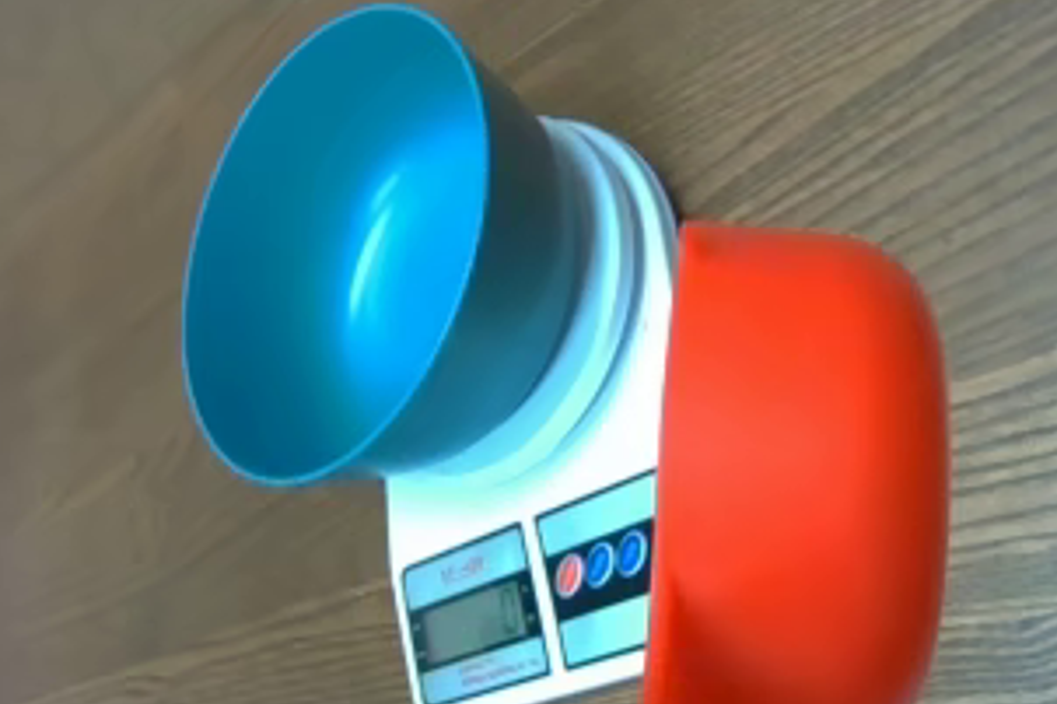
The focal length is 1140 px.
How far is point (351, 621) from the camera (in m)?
0.49
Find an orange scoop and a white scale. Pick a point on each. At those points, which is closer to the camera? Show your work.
Orange scoop: pixel (806, 443), depth ≈ 9.9 cm
White scale: pixel (526, 516), depth ≈ 40.7 cm
Compare the depths: 9.9 < 40.7
Closer to the camera: orange scoop
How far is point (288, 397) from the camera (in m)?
0.43
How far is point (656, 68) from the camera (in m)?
0.45
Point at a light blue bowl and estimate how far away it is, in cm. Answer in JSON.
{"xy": [386, 253], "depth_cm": 45.6}
